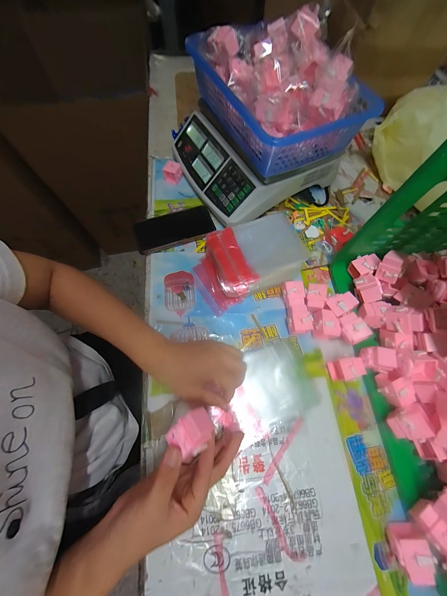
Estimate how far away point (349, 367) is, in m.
0.341
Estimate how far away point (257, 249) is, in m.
0.400
